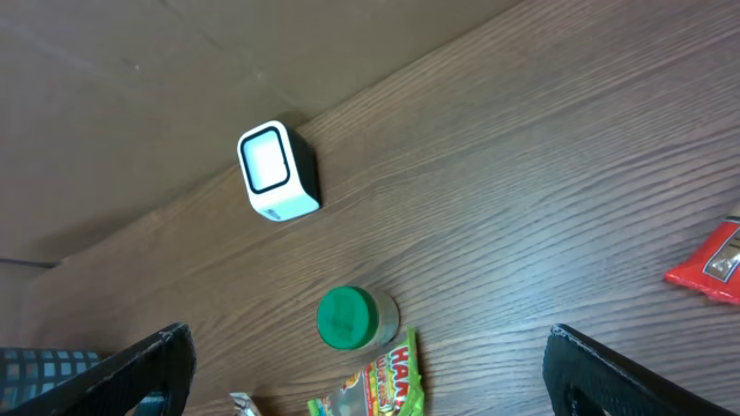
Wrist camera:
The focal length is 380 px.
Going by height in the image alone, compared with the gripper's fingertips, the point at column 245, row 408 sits lower.
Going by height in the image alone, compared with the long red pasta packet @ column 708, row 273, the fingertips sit lower.
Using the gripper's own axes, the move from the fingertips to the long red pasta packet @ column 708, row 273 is 28.2 centimetres to the right, 10.8 centimetres down and 18.8 centimetres forward.
